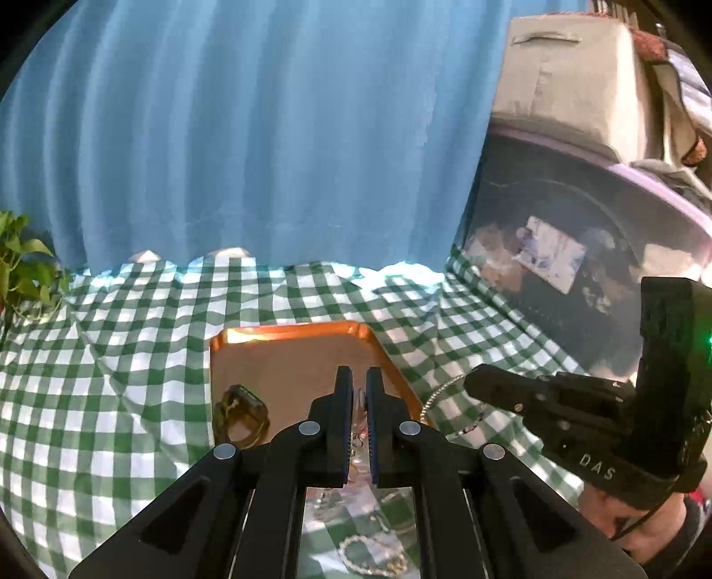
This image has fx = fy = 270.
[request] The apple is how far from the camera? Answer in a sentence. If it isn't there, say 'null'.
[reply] null
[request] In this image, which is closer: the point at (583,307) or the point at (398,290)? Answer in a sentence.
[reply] Checking the point at (583,307) against the point at (398,290), the one with less depth is the point at (583,307).
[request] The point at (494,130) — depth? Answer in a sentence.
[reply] The point at (494,130) has a depth from the camera of 513 mm.
